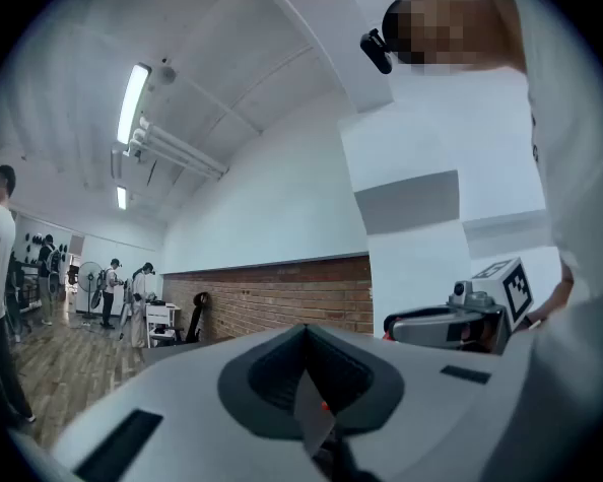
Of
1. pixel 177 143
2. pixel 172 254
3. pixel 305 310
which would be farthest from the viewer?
pixel 172 254

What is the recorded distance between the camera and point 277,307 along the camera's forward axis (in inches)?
43.22

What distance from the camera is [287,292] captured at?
3.541ft

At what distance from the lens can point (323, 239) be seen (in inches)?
33.90

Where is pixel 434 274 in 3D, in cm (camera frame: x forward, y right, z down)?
(48.1, 52.6, 12.8)

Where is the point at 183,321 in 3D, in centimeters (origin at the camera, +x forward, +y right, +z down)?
(217.2, -214.9, 143.3)

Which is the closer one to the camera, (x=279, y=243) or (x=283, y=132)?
(x=279, y=243)

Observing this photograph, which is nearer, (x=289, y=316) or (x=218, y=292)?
(x=289, y=316)

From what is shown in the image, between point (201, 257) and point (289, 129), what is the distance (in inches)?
71.26

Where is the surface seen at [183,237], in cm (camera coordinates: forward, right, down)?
(249.8, -223.9, -7.5)

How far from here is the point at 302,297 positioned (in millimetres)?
1006

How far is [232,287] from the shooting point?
1461mm

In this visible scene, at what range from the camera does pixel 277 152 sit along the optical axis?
1.353 meters

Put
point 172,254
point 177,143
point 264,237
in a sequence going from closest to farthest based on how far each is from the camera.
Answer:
point 264,237, point 177,143, point 172,254

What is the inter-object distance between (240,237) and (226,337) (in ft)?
3.250

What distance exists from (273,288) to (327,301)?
0.461m

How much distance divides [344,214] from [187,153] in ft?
6.925

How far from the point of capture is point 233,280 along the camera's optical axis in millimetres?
1478

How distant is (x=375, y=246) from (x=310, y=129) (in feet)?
3.854

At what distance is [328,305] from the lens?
2.918ft

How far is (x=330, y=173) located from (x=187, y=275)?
9.311 ft

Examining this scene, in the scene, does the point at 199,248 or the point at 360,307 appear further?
the point at 199,248

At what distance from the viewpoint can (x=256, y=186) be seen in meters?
1.390
